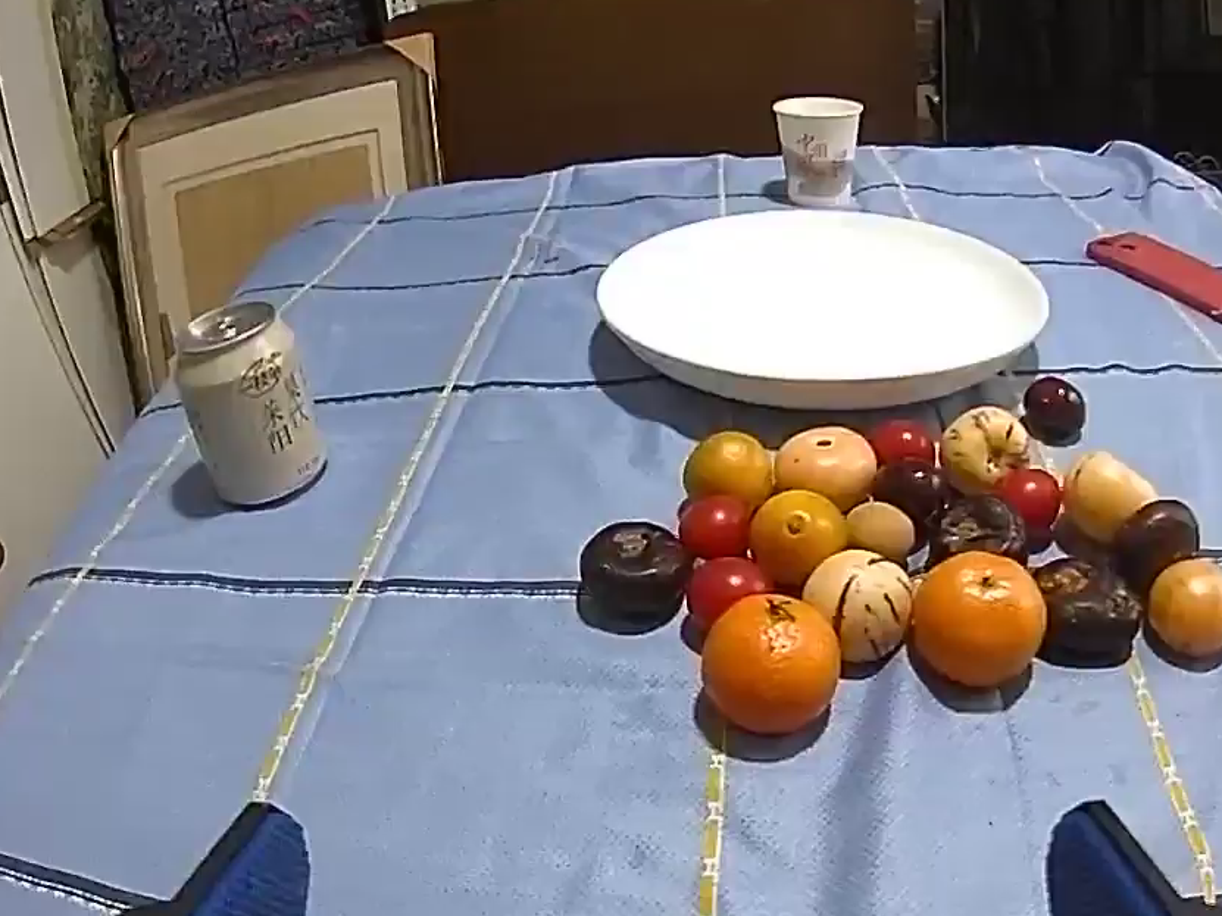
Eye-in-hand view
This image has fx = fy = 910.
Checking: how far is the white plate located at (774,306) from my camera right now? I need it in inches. about 21.0 in
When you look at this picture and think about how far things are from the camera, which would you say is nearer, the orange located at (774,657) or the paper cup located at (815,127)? the orange
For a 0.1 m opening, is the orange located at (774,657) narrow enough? yes
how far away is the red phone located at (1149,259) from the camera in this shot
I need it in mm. about 579 mm
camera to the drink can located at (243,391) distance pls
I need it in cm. about 38.2 cm
